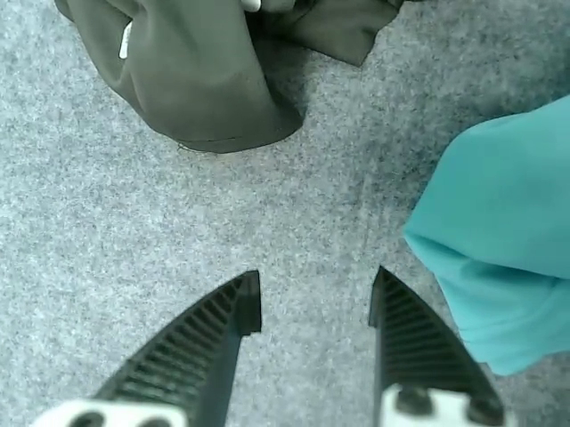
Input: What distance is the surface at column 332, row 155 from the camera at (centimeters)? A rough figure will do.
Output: approximately 20 cm
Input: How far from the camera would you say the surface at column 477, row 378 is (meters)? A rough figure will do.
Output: approximately 0.08 m
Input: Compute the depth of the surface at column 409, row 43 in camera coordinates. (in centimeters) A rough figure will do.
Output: approximately 19 cm
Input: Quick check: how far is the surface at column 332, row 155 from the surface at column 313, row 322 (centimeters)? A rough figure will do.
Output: approximately 9 cm
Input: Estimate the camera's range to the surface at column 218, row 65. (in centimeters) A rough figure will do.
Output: approximately 16 cm
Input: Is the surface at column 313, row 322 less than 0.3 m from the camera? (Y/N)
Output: Y
